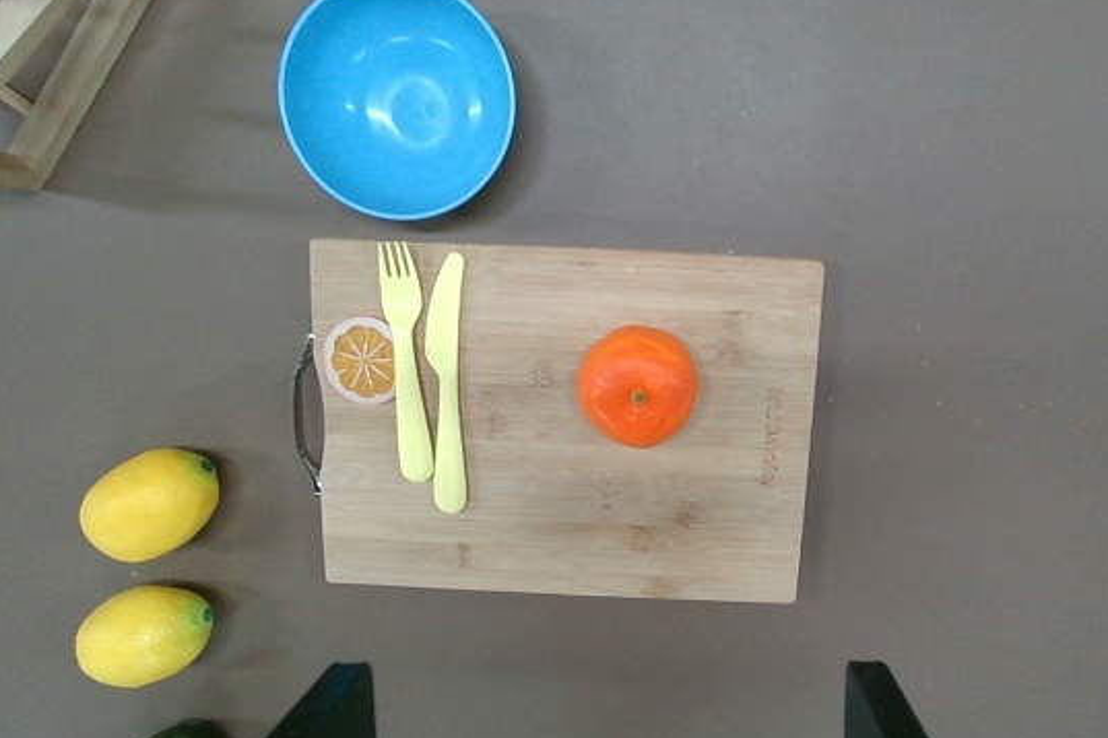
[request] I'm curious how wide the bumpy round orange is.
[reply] 7.2 cm
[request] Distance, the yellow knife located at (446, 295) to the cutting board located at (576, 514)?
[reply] 17.0 cm
